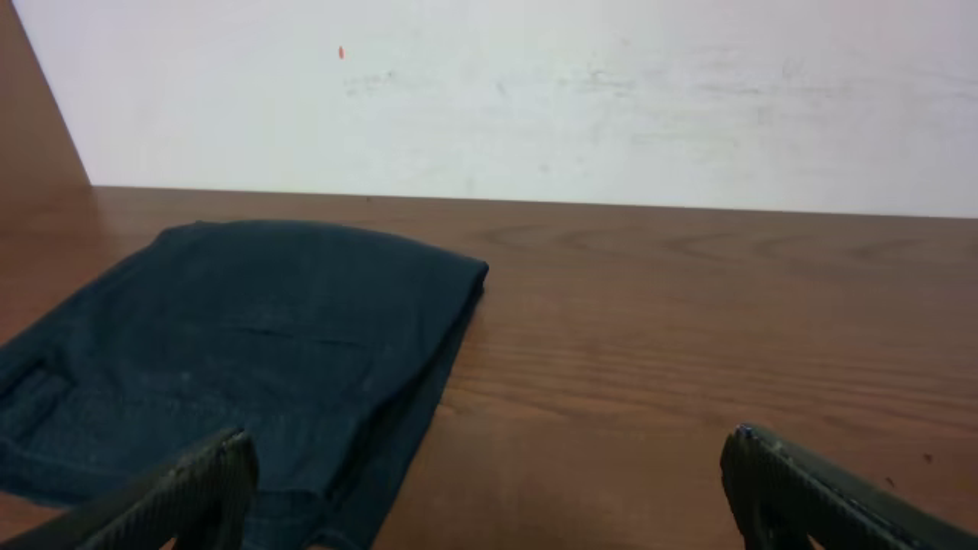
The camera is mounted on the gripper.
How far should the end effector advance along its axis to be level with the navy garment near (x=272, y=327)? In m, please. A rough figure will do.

0.20 meters ahead.

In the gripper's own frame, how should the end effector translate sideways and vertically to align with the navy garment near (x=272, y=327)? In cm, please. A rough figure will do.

The in-plane displacement from the gripper axis to the navy garment near (x=272, y=327) amounts to 14 centimeters left and 10 centimeters down.

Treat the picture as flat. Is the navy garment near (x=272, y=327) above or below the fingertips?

The navy garment near (x=272, y=327) appears above the fingertips in the picture.

